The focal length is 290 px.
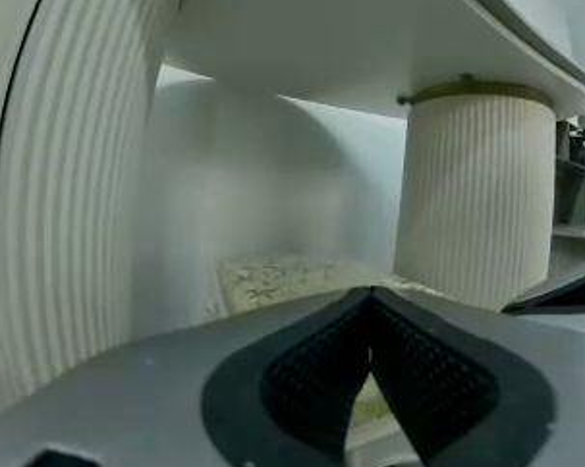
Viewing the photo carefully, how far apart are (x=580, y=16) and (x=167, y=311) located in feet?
12.52

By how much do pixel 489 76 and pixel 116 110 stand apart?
44.4cm

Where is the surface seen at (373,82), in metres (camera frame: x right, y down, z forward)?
(0.131, -0.253, 0.433)

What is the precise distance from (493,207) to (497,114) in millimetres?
140

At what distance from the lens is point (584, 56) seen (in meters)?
1.98

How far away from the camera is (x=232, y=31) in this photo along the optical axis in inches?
13.24

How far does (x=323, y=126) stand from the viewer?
2.235 feet

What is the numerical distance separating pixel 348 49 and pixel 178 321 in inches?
24.86

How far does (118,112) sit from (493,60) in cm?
40.9

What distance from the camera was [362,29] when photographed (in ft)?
0.89

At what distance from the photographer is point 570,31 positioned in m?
1.69

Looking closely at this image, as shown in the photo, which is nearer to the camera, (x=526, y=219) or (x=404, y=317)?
(x=404, y=317)

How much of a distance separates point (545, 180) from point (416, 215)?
22.2cm

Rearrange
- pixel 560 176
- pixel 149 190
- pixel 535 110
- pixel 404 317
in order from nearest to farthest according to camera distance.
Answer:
1. pixel 404 317
2. pixel 535 110
3. pixel 149 190
4. pixel 560 176

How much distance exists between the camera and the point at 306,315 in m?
0.10

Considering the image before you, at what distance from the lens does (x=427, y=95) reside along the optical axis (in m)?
0.41

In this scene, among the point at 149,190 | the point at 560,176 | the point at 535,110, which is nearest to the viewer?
the point at 535,110

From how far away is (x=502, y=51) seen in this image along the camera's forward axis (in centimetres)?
23.5

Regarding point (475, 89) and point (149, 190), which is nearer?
point (475, 89)

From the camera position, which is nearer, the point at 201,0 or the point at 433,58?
the point at 201,0

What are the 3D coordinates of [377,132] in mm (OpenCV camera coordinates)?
(226, -271, 736)

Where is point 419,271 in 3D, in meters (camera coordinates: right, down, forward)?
(0.204, 0.070, 0.461)

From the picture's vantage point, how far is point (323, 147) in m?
0.69
